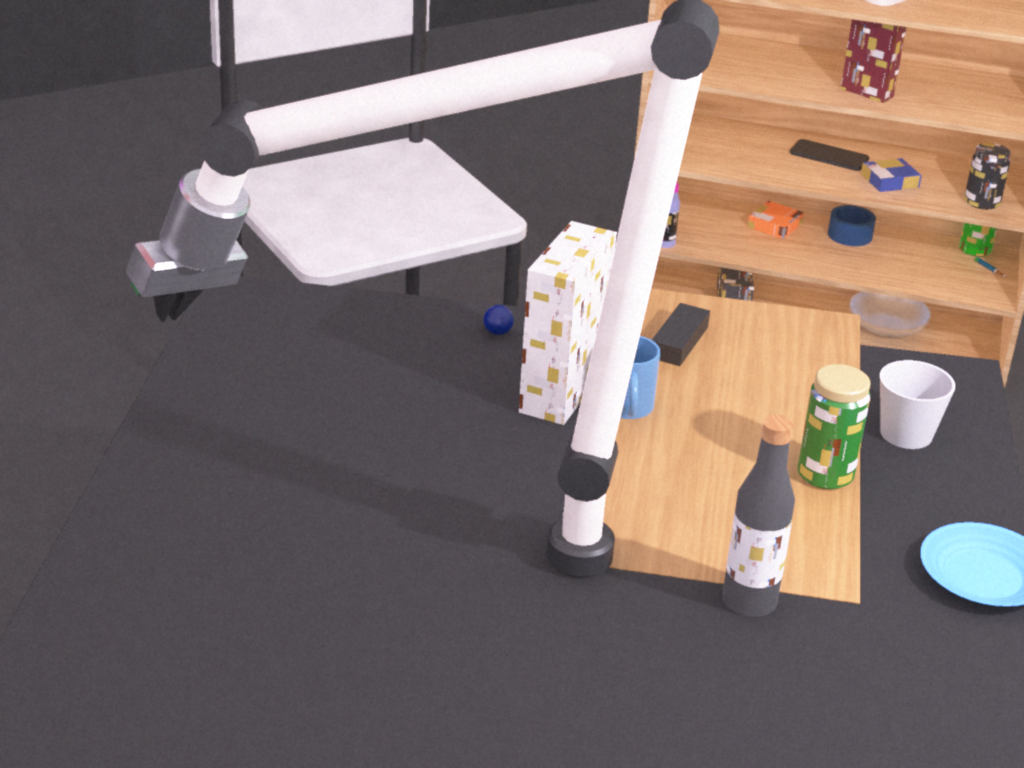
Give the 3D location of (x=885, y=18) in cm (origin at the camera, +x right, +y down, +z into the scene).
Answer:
(68.7, -67.3, 328.5)

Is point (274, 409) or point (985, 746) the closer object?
point (985, 746)

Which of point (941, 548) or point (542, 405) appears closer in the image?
point (941, 548)

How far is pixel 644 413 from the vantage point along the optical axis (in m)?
2.22

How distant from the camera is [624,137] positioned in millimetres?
4576

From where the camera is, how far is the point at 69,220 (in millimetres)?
4051

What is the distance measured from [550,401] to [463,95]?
593 millimetres

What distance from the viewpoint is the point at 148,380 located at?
87.99 inches

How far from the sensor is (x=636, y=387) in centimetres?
215.8

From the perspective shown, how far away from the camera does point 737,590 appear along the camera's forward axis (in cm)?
190.0

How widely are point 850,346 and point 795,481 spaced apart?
13.19 inches

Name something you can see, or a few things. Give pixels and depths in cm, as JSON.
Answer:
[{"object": "cup", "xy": [913, 402], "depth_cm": 214.5}, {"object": "plate", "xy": [977, 562], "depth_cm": 200.6}]

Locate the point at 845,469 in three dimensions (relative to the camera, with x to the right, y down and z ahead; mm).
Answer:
(391, 100, 2094)

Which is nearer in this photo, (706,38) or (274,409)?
(706,38)

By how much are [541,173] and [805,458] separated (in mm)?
2367

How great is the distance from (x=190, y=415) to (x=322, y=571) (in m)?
0.34

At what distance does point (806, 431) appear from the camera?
6.866ft

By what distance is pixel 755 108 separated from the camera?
147.51 inches
